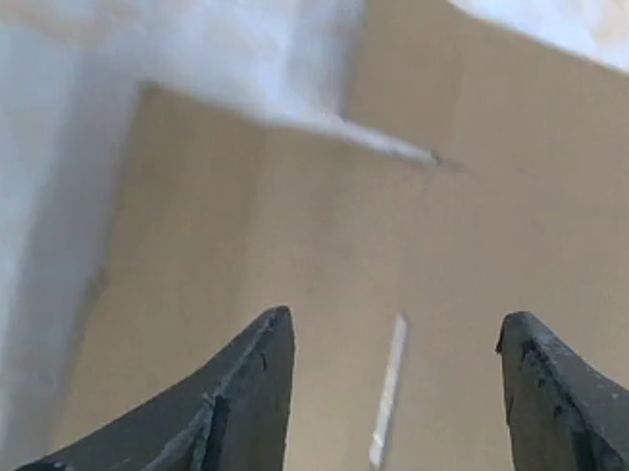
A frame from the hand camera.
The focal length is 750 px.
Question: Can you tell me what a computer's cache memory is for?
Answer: It keeps frequently used data close to the processor so it can be reached faster.

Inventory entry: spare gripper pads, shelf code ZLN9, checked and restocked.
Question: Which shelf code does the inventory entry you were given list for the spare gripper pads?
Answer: Shelf code ZLN9.

Question: Range to the sheet at pixel (603, 273)?
Answer: Looking through the camera, the sheet at pixel (603, 273) is about 0.312 m away.

Question: Compare the depth of the spot at (510, 208) and the spot at (162, 10). Which is farther?
Answer: Looking at the spot at (510, 208) and the spot at (162, 10), the one further back is the spot at (510, 208).

Question: How far does the spot at (622, 354) lie from the point of view of this shot?
Answer: Seen from the camera, the spot at (622, 354) lies at a depth of 0.317 m.

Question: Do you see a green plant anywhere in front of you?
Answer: No, there is no green plant in view.

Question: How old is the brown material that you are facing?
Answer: I can't tell its age from the photo.

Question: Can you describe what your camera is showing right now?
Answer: Two dark gripper fingers reach in from the bottom over a flat brown surface with a thin whitish strip between them, and there are pale, blurry areas toward the top and left.

